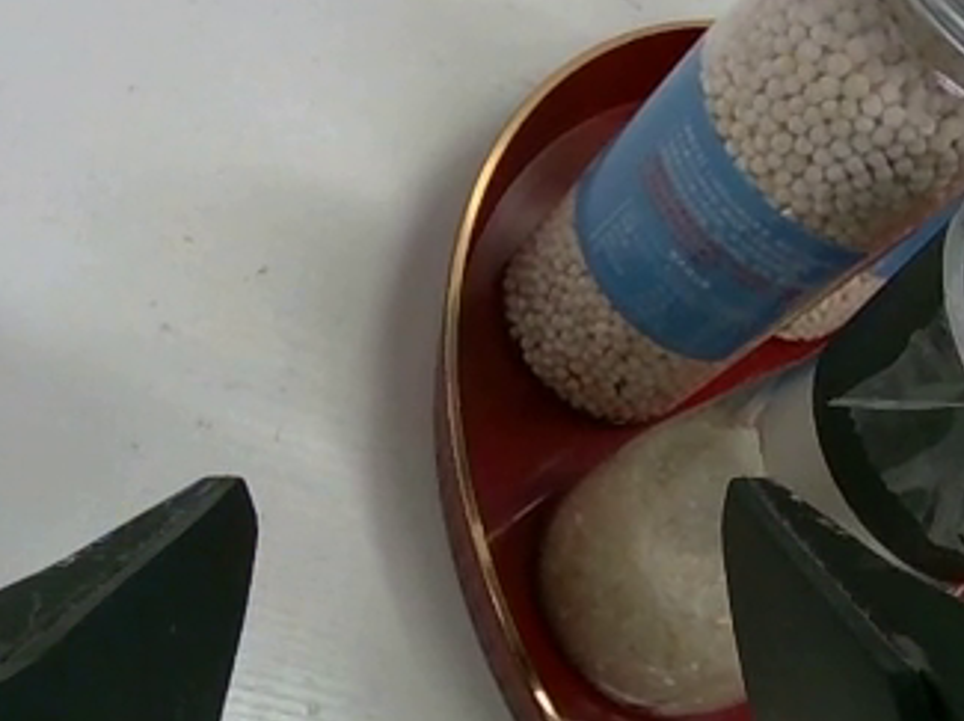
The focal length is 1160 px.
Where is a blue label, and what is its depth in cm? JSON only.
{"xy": [692, 253], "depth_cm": 23.7}
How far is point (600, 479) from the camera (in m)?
0.26
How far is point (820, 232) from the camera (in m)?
0.22
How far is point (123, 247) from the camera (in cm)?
25.7
